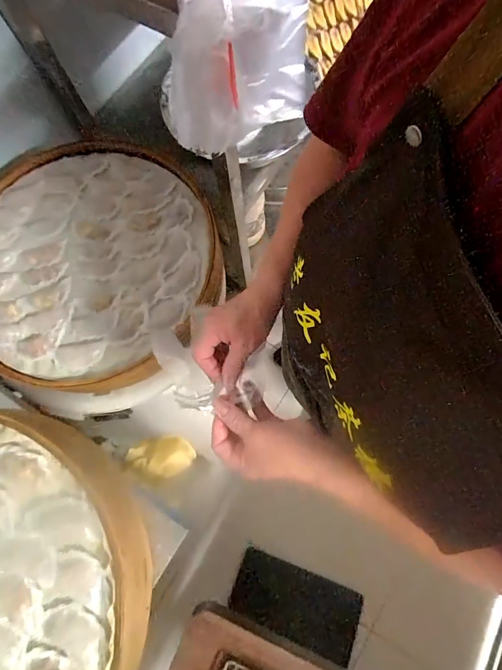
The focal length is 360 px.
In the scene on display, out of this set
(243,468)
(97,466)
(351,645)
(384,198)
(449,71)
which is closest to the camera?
(449,71)

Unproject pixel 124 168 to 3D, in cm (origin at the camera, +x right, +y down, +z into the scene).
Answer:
(-26.4, -35.2, 73.6)

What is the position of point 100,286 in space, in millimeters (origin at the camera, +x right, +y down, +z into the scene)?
(-288, -96, 690)

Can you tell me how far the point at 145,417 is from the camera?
46.48 inches

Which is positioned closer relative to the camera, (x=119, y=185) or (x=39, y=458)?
(x=39, y=458)

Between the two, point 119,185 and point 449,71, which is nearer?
point 449,71

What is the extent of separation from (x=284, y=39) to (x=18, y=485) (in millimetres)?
679

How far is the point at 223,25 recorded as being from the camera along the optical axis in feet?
1.262

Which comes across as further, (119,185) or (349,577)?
(349,577)

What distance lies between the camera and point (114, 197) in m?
0.734

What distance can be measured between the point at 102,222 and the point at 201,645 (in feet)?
2.435

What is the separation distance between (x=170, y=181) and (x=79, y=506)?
0.609 metres

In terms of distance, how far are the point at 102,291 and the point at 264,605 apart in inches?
42.83

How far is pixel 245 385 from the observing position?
0.441 metres

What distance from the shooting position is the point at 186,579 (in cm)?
116.2

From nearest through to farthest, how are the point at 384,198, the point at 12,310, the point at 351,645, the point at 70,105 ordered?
the point at 384,198
the point at 12,310
the point at 70,105
the point at 351,645

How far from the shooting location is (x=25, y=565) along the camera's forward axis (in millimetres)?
473

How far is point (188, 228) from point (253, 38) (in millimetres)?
354

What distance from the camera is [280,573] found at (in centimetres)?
120.8

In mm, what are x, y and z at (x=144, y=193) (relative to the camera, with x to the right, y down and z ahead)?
(-221, -300, 739)

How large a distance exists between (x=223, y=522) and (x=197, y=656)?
73.6 centimetres

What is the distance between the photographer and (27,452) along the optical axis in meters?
0.489

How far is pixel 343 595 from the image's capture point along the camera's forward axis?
1.185 metres
